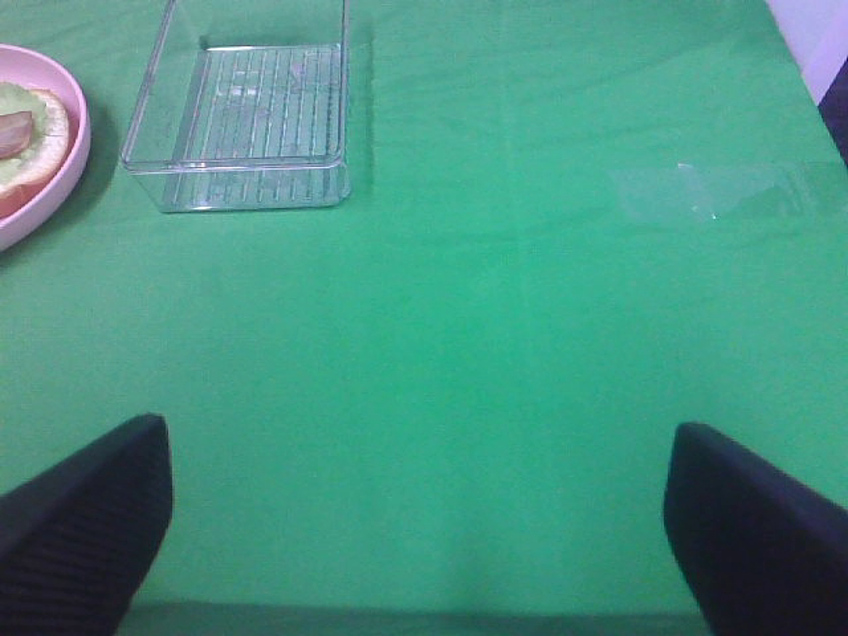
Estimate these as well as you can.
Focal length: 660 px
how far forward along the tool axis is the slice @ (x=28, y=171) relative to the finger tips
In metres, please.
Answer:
~0.327 m.
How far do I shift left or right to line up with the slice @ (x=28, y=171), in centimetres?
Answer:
24.4 cm left.
